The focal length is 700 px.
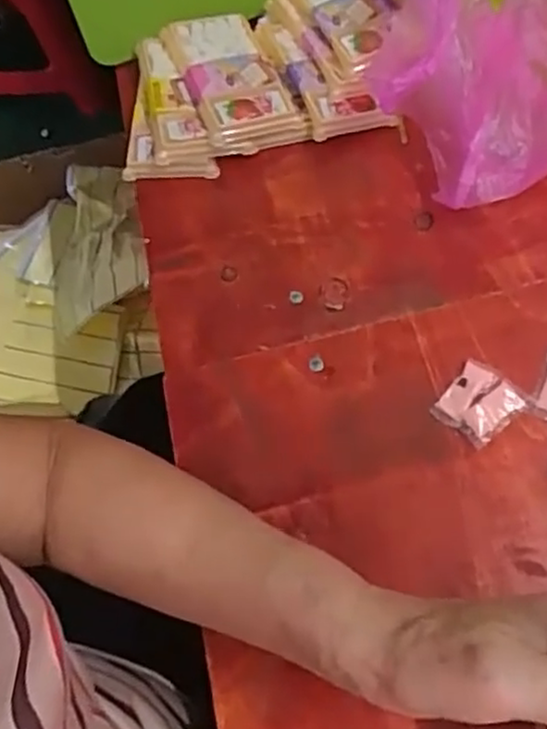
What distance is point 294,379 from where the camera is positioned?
499 millimetres

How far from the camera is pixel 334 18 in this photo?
57.7cm

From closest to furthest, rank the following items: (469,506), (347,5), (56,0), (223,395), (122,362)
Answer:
(469,506) → (223,395) → (347,5) → (122,362) → (56,0)

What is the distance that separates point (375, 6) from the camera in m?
0.574

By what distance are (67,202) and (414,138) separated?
76.2 centimetres

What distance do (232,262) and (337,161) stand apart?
5.32 inches

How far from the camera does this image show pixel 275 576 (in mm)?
315

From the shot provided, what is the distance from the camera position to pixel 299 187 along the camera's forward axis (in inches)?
22.40

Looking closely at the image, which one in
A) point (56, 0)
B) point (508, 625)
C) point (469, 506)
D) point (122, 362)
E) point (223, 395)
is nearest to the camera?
point (508, 625)

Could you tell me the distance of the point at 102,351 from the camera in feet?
3.505

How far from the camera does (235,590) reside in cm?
32.5

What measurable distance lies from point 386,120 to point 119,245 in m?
0.543

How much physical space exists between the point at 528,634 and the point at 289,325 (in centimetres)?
29.9

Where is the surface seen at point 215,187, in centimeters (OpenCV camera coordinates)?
(-4.9, -14.9, 58.1)

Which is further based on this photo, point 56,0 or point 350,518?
point 56,0

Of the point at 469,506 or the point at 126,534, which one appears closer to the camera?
the point at 126,534

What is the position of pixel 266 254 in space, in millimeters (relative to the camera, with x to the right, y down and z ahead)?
(-6, -87, 547)

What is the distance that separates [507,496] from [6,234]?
3.173 feet

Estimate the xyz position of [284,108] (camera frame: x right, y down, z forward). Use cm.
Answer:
(0.9, -21.4, 57.2)

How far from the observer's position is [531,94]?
0.515m

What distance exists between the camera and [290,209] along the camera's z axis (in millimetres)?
559

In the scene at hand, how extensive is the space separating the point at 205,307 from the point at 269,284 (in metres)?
0.052

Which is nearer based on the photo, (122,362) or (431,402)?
(431,402)
